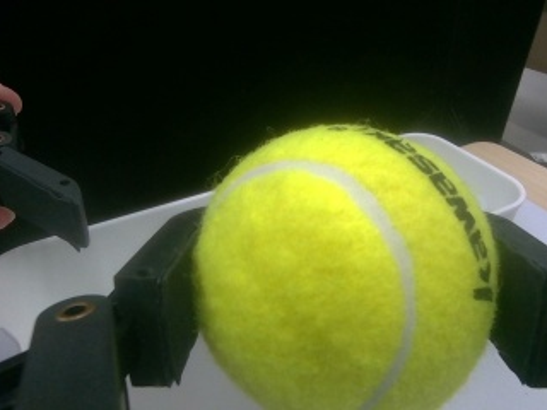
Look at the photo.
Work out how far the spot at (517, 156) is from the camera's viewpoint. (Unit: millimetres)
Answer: 438 millimetres
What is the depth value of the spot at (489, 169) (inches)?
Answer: 8.5 inches
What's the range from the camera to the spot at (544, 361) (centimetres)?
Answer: 6.4 centimetres
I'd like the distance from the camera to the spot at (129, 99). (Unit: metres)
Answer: 0.859 metres
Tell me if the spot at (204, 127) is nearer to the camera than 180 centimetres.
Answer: yes
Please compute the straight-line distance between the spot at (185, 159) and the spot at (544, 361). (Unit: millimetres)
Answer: 975 millimetres
